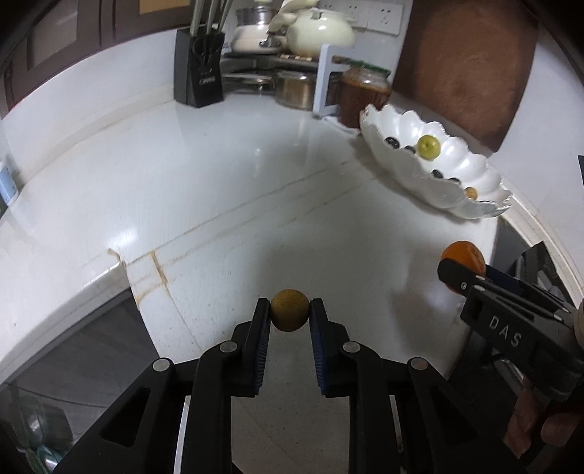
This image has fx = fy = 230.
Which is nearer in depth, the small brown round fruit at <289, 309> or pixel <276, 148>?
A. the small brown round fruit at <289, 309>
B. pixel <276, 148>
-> A
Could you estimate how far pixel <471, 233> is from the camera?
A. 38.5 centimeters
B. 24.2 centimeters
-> B
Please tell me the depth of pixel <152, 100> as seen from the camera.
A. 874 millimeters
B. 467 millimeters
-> B
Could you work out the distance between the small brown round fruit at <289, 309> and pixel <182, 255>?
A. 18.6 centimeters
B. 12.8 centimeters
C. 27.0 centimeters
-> B
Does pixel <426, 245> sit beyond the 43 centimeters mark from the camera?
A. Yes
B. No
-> B
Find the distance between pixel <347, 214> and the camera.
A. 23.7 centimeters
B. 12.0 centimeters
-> A
